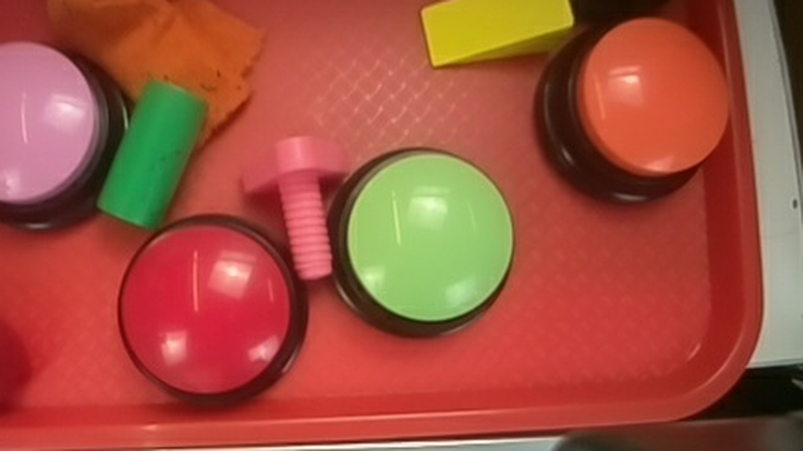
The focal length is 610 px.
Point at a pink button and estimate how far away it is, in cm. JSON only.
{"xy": [21, 126], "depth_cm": 25.3}
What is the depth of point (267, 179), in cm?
26.0
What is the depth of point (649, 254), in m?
0.293
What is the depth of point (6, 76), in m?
0.254
